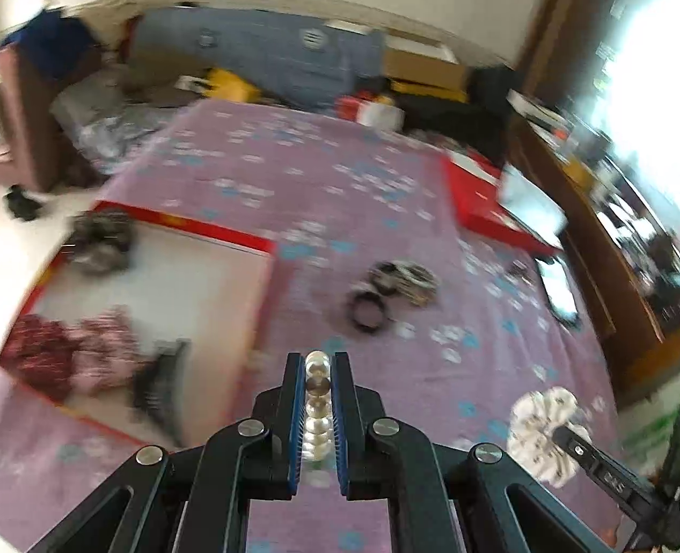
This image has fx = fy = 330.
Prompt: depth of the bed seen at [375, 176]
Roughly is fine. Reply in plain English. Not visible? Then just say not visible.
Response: 0.59 m from the camera.

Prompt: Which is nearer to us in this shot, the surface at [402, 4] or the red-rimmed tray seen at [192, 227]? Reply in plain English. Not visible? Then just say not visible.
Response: the red-rimmed tray seen at [192, 227]

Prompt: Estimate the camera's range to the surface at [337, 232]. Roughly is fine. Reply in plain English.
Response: The surface at [337, 232] sits about 0.47 m away.

